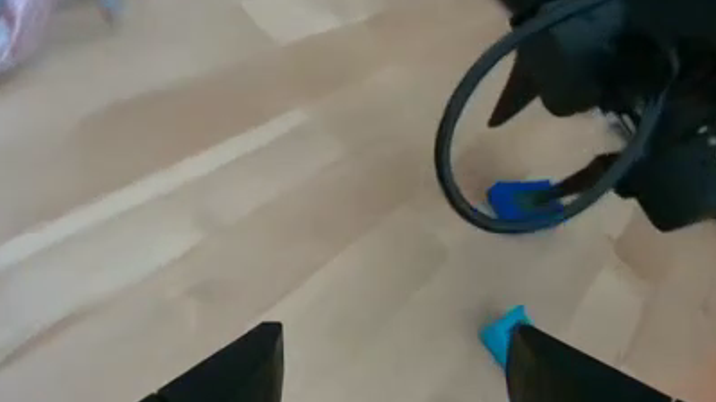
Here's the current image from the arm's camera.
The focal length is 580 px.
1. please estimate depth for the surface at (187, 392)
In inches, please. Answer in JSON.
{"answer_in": 2.9}
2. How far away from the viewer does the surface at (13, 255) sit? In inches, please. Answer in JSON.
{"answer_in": 9.6}
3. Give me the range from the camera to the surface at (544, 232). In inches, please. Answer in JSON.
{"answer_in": 18.1}
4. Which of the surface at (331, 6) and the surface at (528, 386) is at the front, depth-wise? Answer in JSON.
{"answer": "surface at (528, 386)"}
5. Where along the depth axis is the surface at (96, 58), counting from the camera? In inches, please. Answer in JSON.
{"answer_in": 13.1}
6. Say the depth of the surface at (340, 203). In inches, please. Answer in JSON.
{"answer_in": 14.3}
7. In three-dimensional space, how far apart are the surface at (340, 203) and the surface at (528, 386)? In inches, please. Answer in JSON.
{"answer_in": 10.9}
